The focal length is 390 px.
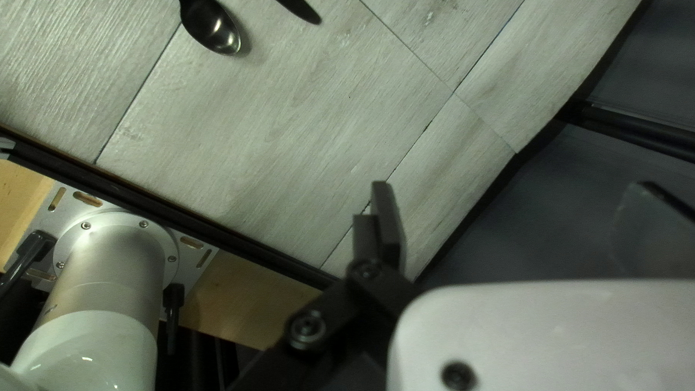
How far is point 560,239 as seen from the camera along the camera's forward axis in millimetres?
585

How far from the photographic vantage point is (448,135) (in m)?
0.54

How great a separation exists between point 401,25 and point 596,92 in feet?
1.34

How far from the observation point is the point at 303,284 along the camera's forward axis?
563 millimetres

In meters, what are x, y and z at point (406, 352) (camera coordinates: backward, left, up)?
(-0.072, -0.012, -0.030)

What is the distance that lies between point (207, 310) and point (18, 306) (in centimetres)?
20.4

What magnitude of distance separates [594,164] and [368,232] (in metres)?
0.61

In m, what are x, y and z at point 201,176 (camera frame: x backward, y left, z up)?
(-0.452, 0.162, 0.018)

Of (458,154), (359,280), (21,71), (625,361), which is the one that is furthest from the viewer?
(458,154)

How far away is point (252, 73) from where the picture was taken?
0.42m

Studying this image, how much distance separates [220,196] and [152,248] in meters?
0.10

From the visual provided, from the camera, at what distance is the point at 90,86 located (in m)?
0.38

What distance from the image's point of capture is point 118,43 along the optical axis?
14.65 inches

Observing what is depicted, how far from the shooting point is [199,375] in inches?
34.10

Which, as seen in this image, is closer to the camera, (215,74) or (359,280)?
(359,280)

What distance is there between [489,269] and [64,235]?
59.0 centimetres

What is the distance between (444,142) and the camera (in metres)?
0.54

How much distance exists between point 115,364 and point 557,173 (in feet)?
2.12

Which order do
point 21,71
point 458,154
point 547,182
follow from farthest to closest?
point 547,182
point 458,154
point 21,71

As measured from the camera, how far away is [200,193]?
45.9cm

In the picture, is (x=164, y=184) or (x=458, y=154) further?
(x=458, y=154)

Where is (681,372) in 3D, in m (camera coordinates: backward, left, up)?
(-0.065, -0.057, -0.030)

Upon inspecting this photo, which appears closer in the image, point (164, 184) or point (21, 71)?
point (21, 71)
